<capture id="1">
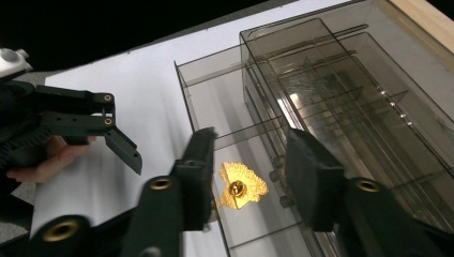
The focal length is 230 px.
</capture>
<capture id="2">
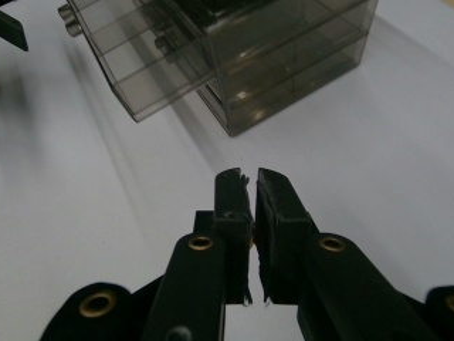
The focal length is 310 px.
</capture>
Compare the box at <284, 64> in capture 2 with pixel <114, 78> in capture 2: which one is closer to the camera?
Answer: Pixel <114, 78> in capture 2.
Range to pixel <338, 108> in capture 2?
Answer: 258 mm.
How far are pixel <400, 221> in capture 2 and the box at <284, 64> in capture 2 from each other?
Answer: 134 mm.
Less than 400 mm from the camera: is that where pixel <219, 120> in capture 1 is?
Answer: Yes.
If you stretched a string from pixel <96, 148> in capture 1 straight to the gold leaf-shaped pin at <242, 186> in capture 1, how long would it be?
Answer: 208 mm.
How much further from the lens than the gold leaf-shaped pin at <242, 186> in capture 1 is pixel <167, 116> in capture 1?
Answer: 130 mm.
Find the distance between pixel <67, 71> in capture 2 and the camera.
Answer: 341 mm.
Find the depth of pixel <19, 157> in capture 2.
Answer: 292 mm.
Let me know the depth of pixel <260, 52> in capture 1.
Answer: 213 mm.
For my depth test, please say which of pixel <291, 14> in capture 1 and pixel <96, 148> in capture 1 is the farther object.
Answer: Pixel <291, 14> in capture 1.
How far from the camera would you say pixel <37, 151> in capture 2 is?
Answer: 292 mm.
